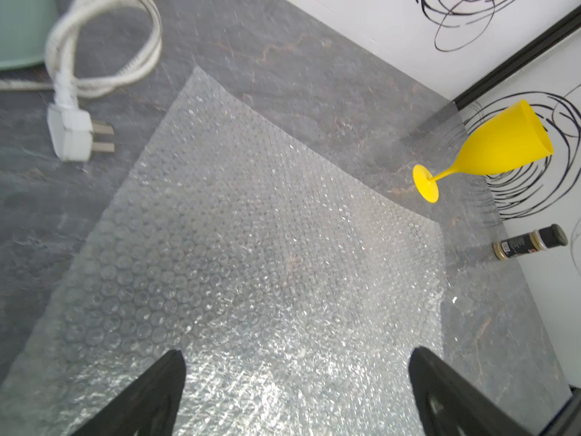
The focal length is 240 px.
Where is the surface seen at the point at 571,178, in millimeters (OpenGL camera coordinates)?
(663, 88, -558)

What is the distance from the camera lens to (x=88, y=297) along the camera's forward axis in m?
0.161

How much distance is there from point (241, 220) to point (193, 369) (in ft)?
0.382

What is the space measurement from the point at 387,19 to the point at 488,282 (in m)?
0.525

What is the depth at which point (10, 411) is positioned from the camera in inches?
5.19

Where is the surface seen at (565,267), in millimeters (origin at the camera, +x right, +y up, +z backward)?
(639, -108, -548)

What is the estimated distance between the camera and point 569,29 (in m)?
0.536

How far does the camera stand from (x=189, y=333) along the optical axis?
18.4 centimetres

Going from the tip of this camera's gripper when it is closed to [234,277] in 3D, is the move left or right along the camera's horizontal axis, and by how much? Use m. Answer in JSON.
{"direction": "left", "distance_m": 0.051}

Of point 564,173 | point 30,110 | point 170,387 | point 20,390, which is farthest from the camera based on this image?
point 564,173

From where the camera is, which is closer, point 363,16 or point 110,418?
point 110,418

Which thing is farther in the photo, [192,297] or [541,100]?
[541,100]

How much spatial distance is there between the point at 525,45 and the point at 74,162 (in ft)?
2.912

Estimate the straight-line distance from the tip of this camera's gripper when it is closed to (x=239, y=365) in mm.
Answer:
123

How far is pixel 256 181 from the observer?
0.254 meters

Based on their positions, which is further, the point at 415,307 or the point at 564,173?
the point at 564,173

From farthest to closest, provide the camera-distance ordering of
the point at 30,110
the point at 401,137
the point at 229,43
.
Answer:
1. the point at 401,137
2. the point at 229,43
3. the point at 30,110

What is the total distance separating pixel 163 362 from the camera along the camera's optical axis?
8.4cm

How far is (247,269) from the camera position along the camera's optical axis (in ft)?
0.726

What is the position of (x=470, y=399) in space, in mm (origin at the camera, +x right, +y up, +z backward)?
(49, -46, -65)

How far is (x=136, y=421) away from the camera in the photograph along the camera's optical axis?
0.067 meters

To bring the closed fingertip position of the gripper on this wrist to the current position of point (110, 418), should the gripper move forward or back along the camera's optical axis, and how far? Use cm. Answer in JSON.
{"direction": "back", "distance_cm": 3.3}

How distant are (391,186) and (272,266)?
0.249 m

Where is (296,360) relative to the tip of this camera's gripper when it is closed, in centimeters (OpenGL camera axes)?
(0.4, -7.0, -12.4)

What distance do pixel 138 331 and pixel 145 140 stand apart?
0.142m

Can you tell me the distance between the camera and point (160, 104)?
0.226 m

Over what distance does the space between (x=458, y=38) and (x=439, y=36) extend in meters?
0.046
